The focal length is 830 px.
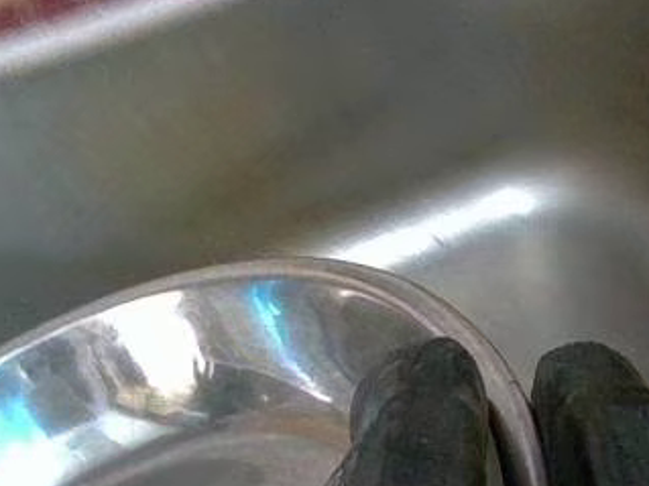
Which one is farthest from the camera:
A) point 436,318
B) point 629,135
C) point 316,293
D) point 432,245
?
point 432,245

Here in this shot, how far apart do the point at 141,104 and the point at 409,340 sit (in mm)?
191

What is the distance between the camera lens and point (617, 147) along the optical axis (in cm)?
29.4

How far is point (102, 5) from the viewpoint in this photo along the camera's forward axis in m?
0.290

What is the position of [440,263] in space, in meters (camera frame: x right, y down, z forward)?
(0.049, 0.009, 0.340)

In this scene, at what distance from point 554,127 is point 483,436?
0.808 feet

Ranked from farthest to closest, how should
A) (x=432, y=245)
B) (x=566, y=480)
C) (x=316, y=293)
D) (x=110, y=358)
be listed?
1. (x=432, y=245)
2. (x=110, y=358)
3. (x=316, y=293)
4. (x=566, y=480)

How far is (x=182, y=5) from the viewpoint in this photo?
0.891 ft

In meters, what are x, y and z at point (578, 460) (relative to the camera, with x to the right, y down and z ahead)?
(0.023, 0.020, 0.071)

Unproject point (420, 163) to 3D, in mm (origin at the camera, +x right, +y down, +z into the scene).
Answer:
(38, -31, 323)

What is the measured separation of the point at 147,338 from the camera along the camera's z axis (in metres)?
0.165

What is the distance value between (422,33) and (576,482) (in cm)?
23.4

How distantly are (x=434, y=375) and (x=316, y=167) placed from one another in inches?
9.27

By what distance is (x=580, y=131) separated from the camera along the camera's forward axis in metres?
0.300

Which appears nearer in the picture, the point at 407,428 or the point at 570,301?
the point at 407,428

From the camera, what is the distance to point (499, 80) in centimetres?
29.5

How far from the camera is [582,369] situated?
0.084 metres

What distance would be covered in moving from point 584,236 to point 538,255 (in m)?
0.021

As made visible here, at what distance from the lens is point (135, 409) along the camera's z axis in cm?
16.9

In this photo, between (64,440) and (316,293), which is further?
(64,440)

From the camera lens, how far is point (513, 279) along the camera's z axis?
0.330 metres

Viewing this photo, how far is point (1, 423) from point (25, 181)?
0.144m
